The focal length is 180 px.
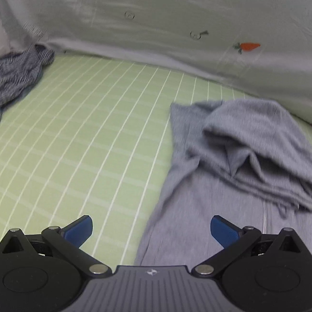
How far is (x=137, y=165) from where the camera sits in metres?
0.274

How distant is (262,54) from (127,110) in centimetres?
38.7

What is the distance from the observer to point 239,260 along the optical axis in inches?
2.47

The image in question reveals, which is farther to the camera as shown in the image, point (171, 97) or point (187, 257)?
point (171, 97)

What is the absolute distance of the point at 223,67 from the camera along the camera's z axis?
0.436m

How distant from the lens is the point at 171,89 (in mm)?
416

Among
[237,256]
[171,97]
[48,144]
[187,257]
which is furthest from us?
[171,97]

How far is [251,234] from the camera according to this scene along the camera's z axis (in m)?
0.079

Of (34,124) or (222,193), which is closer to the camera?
(222,193)

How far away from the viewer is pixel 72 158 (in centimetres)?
26.8

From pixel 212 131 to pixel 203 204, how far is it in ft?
0.368

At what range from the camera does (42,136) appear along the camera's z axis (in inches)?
11.39

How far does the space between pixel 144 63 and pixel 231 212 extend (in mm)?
469

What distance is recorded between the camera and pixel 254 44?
341 mm

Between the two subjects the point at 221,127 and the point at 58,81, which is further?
the point at 58,81

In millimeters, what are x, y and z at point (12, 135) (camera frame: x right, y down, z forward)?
(-302, -50, 283)

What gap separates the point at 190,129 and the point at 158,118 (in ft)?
0.219

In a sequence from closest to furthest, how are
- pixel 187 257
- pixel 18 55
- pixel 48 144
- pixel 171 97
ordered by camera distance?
pixel 187 257, pixel 48 144, pixel 171 97, pixel 18 55

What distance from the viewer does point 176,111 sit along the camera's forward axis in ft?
1.146

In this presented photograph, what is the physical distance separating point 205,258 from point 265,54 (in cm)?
49.0

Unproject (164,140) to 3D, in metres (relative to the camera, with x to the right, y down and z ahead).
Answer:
(0.015, -0.026, 0.311)

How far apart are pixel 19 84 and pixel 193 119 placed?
0.469 m

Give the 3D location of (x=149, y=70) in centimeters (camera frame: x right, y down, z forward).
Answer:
(-1.7, -24.5, 46.7)
